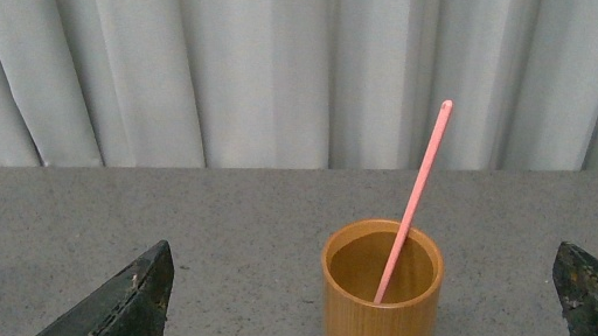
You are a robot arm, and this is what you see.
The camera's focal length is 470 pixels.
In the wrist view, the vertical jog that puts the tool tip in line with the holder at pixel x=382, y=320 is 16.2cm down.
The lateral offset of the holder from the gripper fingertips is 3.2cm to the right.
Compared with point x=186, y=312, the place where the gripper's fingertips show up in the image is higher.
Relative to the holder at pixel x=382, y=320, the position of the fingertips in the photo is higher.
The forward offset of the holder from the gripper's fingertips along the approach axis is 11.7cm.
